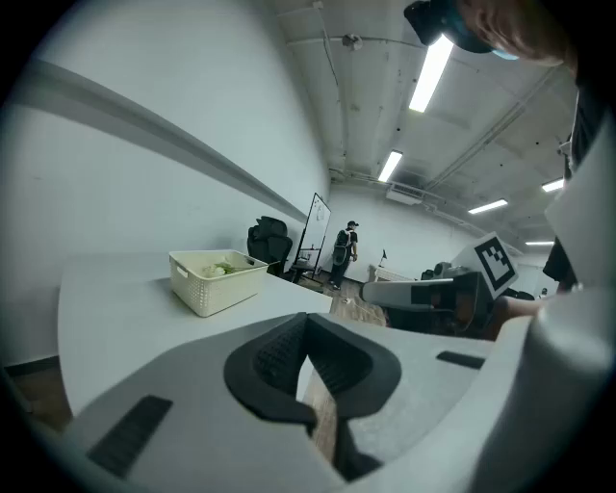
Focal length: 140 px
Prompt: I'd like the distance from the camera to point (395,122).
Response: Around 1852 millimetres.

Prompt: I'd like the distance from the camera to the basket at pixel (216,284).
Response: Around 378 millimetres.

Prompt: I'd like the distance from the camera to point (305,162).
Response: Around 2290 millimetres.

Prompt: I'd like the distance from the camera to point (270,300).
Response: Around 619 millimetres.

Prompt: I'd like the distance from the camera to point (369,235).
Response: Around 4314 millimetres.

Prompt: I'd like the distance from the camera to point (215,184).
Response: Around 1048 millimetres.

